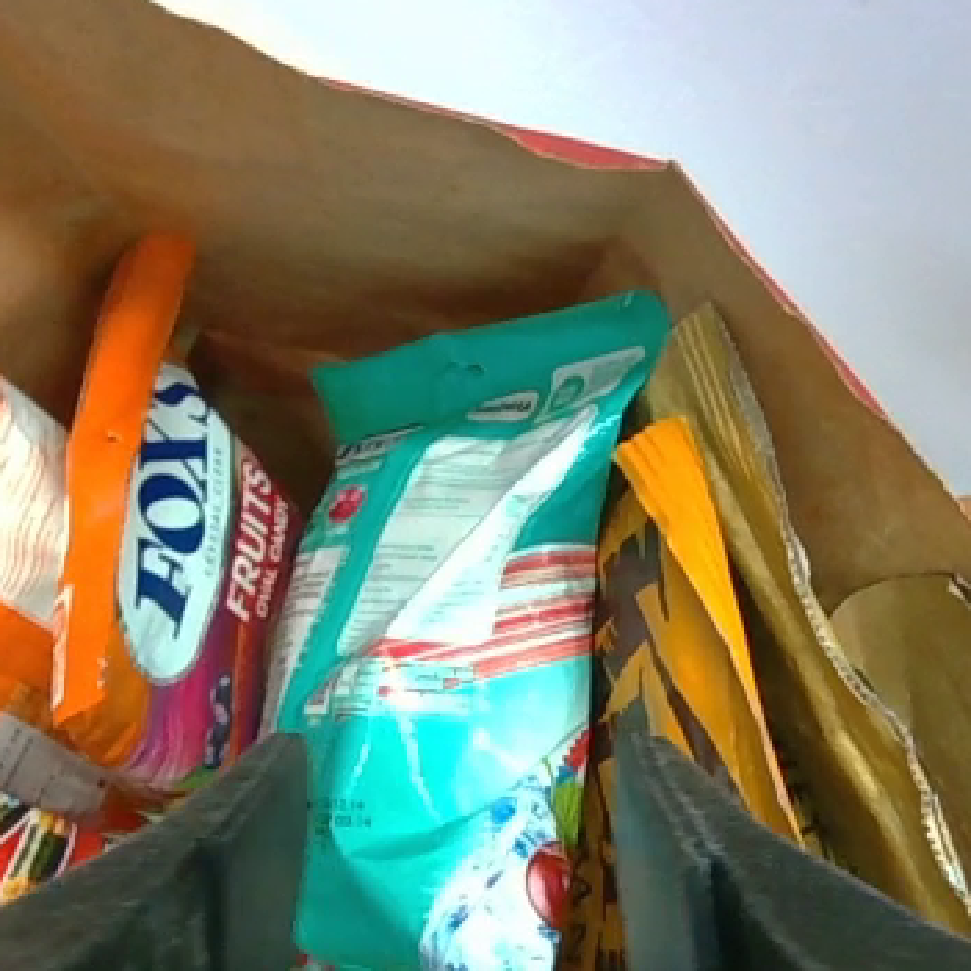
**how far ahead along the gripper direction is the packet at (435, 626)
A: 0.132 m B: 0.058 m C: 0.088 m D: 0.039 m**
B

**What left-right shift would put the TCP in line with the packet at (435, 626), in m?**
0.008 m to the left

